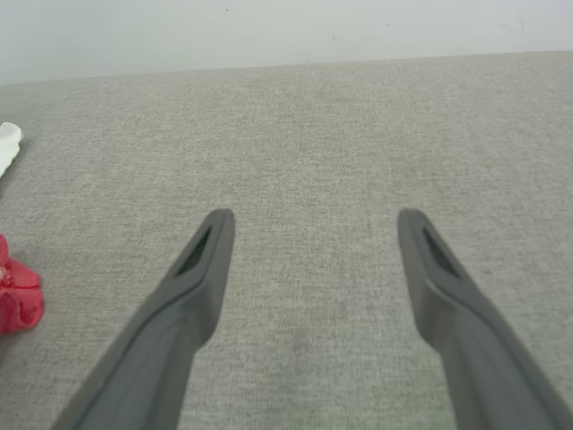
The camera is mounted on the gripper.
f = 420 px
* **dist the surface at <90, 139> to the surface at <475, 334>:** 10.8 inches
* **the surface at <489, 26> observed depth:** 19.2 inches
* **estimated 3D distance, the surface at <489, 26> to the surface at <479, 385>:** 21.5 inches
